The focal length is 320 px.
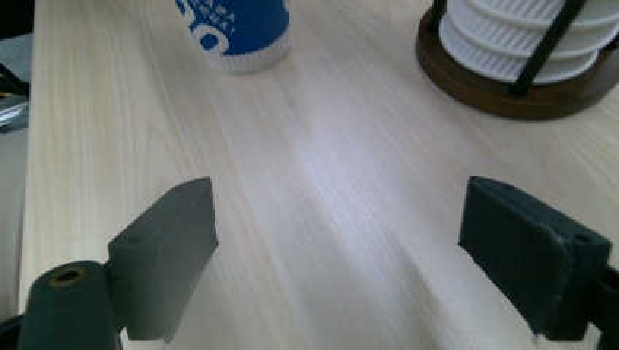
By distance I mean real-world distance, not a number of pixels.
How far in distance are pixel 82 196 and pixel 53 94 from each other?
0.308ft

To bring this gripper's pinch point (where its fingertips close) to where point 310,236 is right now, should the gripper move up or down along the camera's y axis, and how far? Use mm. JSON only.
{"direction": "down", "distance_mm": 21}

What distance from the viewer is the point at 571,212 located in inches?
5.39

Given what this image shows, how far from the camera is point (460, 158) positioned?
15.5cm

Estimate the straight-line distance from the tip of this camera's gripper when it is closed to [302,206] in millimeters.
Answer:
40

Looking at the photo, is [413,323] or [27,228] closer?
[413,323]

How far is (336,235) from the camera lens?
141 mm

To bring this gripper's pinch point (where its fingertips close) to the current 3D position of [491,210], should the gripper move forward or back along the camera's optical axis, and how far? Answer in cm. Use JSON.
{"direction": "back", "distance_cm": 2.9}

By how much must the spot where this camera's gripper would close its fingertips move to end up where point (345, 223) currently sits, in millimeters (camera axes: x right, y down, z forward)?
(8, 16, 31)

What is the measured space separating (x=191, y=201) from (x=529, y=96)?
0.534 ft

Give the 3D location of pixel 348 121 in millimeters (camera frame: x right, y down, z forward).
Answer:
(21, -29, 173)

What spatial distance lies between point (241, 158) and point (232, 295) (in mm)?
69

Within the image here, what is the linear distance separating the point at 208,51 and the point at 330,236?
134 mm

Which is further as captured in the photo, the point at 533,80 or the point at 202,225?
the point at 533,80

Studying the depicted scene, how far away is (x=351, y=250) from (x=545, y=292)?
0.251ft

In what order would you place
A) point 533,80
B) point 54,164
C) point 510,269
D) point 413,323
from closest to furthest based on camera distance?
point 510,269, point 413,323, point 533,80, point 54,164

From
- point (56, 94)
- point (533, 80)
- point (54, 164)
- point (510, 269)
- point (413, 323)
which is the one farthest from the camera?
point (56, 94)

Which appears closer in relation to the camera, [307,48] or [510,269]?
[510,269]

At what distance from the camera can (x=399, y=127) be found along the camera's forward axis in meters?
0.168

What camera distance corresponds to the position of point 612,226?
5.22 inches

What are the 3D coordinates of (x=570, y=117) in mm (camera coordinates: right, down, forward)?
(134, -29, 162)

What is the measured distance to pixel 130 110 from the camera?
193 mm

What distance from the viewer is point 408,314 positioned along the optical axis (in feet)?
0.401

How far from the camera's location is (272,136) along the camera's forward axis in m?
0.173

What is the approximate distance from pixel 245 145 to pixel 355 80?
7.6cm

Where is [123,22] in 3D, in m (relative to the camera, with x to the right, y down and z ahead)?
(-0.145, -0.119, 0.246)

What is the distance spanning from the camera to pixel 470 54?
16.3cm
